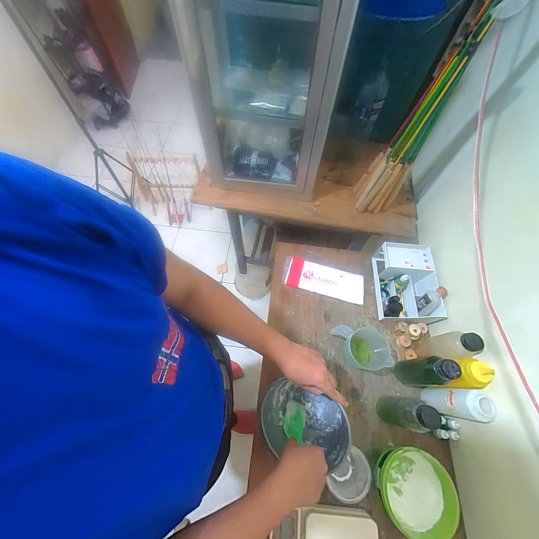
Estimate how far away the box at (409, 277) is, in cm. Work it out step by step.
Opposite edges: (409, 243), (409, 321)
True span ≈ 24.3 cm
Span in pixels = 321 − 243 = 78 px
Focal length ≈ 240 px
Distance from the camera = focal length × true span ÷ span in pixels = 240 × 24.3 ÷ 78 = 74.8 cm
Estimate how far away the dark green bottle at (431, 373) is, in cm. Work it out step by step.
Opposite edges: (393, 373), (461, 368)
True span ≈ 17.0 cm
Span in pixels = √((461 − 393)² + (373 − 368)²) = 68 px
Distance from the camera = focal length × true span ÷ span in pixels = 240 × 17.0 ÷ 68 = 60.0 cm
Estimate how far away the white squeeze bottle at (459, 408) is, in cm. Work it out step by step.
Opposite edges: (420, 395), (496, 410)
True span ≈ 18.2 cm
Span in pixels = √((496 − 420)² + (410 − 395)²) = 77 px
Distance from the camera = focal length × true span ÷ span in pixels = 240 × 18.2 ÷ 77 = 56.7 cm
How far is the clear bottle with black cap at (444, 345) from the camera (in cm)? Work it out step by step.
Opposite edges: (412, 346), (484, 346)
True span ≈ 18.5 cm
Span in pixels = 484 − 412 = 72 px
Distance from the camera = focal length × true span ÷ span in pixels = 240 × 18.5 ÷ 72 = 61.7 cm
